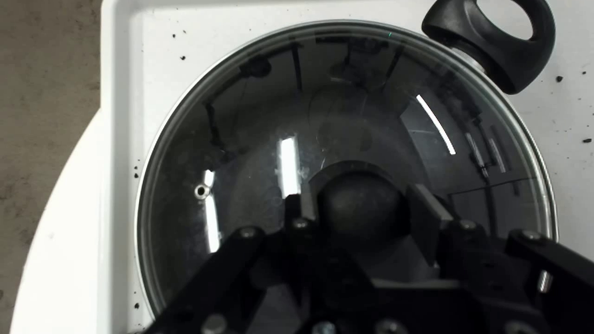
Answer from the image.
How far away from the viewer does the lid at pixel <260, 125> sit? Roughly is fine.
about 219 mm

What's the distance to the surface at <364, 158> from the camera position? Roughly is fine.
about 210 mm

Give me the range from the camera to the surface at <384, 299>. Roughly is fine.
about 82 mm

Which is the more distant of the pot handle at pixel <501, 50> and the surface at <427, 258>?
the pot handle at pixel <501, 50>

